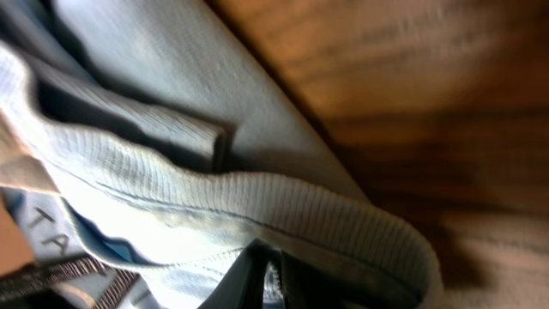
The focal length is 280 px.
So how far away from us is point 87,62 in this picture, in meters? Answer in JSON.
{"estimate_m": 0.096}
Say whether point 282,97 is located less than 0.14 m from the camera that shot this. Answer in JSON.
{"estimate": true}
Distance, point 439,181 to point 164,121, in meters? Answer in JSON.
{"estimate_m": 0.078}
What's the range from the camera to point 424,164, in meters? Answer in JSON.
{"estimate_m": 0.064}
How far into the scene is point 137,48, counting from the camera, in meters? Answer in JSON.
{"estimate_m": 0.083}
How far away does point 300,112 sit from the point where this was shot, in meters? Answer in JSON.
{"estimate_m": 0.076}
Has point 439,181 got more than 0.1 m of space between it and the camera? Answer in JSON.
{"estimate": false}
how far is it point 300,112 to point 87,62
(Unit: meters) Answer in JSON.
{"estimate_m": 0.077}
